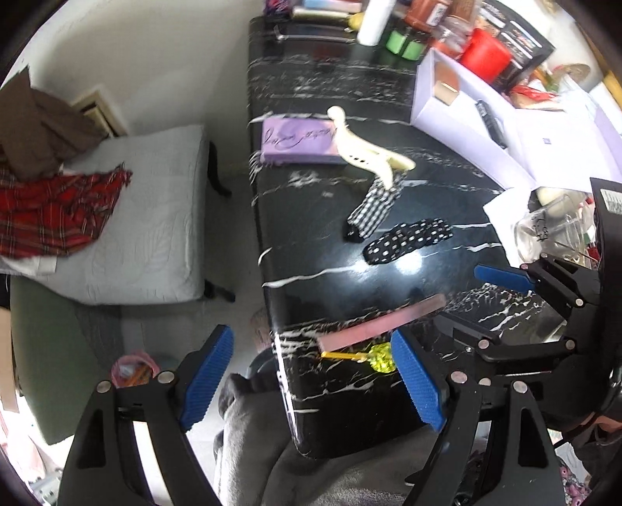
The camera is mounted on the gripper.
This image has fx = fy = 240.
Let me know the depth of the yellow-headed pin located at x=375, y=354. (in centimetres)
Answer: 18.3 cm.
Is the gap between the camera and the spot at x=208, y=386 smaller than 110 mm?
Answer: Yes.
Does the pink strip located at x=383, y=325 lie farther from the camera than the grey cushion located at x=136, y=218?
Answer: No.
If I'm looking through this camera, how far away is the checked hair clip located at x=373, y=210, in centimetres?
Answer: 20.0 cm.
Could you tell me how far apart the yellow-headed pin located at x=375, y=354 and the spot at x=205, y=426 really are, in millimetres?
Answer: 979 mm.
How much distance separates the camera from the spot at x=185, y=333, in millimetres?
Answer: 838 mm.
